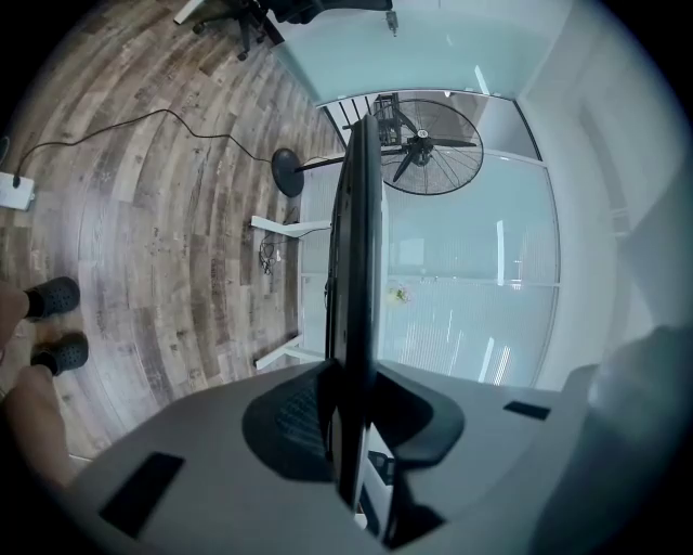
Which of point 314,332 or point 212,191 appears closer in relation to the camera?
point 212,191

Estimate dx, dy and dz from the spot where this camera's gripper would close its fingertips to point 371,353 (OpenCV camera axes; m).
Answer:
(0.005, -0.016, -0.034)

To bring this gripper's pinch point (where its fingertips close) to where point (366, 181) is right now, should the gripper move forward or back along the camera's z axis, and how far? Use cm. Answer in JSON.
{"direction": "back", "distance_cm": 3.2}

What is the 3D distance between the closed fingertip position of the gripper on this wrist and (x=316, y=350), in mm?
1361

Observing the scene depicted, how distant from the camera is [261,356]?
36.62 inches

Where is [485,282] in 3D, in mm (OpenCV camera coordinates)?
(948, 27, 904)

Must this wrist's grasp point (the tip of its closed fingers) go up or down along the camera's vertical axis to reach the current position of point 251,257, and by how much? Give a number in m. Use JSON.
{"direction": "up", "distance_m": 0.175}

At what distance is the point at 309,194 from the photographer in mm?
1280

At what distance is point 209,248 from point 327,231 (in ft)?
2.690

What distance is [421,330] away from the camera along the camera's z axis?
41.66 inches

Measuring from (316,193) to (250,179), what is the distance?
1.926 feet

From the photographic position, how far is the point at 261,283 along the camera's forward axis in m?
0.939

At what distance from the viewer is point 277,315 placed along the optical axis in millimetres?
1093

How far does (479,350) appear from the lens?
0.923 m

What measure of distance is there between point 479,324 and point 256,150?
6.037ft

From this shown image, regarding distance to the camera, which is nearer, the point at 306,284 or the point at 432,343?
the point at 432,343

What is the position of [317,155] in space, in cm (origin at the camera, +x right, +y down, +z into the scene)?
(-27.9, -124.9, 141.5)

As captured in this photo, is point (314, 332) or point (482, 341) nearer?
point (482, 341)

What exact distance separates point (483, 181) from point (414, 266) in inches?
32.58

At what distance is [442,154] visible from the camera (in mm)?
687

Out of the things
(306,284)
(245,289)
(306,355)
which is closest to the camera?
(245,289)

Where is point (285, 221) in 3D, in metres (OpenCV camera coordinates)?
(-0.437, -0.414, 1.113)

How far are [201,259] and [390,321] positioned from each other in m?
1.170

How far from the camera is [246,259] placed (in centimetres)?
82.6

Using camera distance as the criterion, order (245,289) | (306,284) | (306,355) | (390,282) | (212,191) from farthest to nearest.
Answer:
1. (306,284)
2. (390,282)
3. (306,355)
4. (245,289)
5. (212,191)

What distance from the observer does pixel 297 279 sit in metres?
1.303

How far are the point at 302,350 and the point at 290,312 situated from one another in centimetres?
33.3
